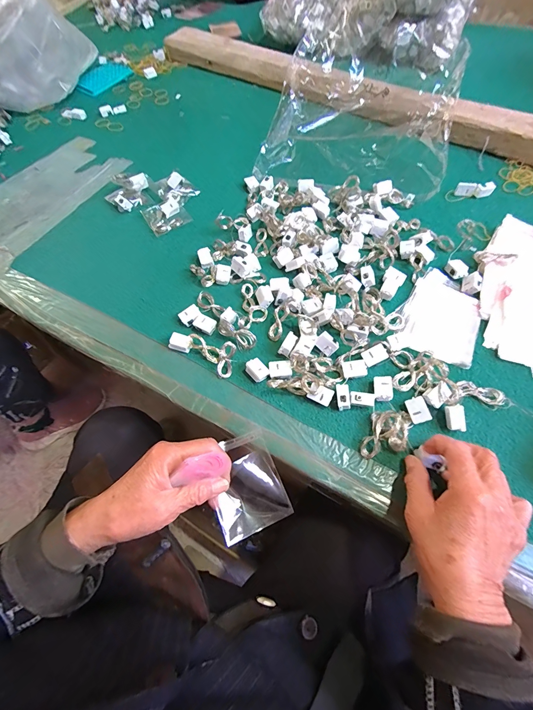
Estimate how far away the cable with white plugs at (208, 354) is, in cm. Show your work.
Edge pixels: (168, 346), (231, 361)
True size ≈ 8.2 cm
Size in the image = sqrt((231 - 168)^2 + (361 - 346)^2) = 65 px
Focal length ≈ 320 px
Depth = focal length * true size / size in the image = 320 * 8.2 / 65 = 40.4 cm
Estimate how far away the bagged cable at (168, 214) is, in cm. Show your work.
Edge pixels: (147, 225), (184, 207)
True size ≈ 6.8 cm
Size in the image = sqrt((184 - 147)^2 + (225 - 207)^2) = 41 px
Depth = focal length * true size / size in the image = 320 * 6.8 / 41 = 53.1 cm
